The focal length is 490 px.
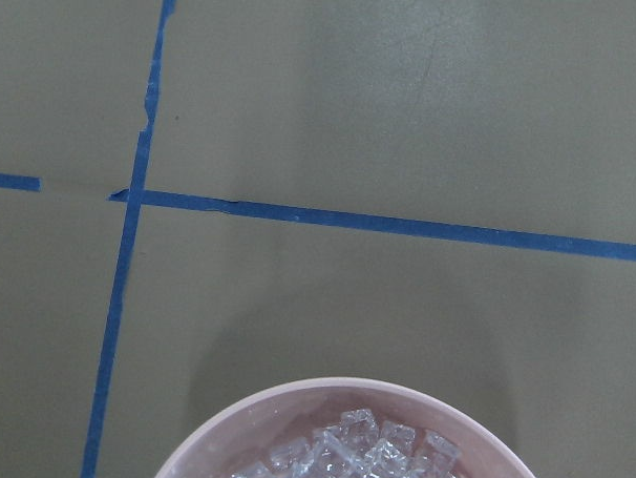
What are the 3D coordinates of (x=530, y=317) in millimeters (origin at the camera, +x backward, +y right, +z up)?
(-300, 132, -49)

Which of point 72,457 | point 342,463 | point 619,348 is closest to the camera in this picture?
point 342,463

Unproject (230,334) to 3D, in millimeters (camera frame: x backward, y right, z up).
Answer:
(-320, -57, -63)

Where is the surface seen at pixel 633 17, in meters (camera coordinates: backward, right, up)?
(-0.309, 0.205, 0.144)

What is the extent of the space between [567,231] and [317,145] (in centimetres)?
16.8

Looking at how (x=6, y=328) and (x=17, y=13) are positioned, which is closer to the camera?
(x=6, y=328)

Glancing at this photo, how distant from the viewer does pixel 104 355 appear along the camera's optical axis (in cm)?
32.8

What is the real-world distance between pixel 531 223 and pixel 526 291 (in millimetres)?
43

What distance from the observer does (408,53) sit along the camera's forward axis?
32.3cm

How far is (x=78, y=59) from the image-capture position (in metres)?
0.35

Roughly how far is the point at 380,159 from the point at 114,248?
0.19m

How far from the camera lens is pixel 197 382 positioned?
319 millimetres

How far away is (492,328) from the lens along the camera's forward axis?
302mm

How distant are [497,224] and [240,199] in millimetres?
168

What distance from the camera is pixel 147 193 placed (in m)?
0.34

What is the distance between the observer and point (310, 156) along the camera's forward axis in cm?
32.5

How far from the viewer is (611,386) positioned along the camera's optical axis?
0.29 meters

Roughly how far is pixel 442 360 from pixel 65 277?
25.8cm

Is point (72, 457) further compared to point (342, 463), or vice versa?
point (72, 457)

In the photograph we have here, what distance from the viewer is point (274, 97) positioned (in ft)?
1.09

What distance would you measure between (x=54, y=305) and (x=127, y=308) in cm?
5.3

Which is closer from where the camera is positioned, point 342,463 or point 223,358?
point 342,463

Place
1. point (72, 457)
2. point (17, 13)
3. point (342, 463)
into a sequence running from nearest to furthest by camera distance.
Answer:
point (342, 463) → point (72, 457) → point (17, 13)
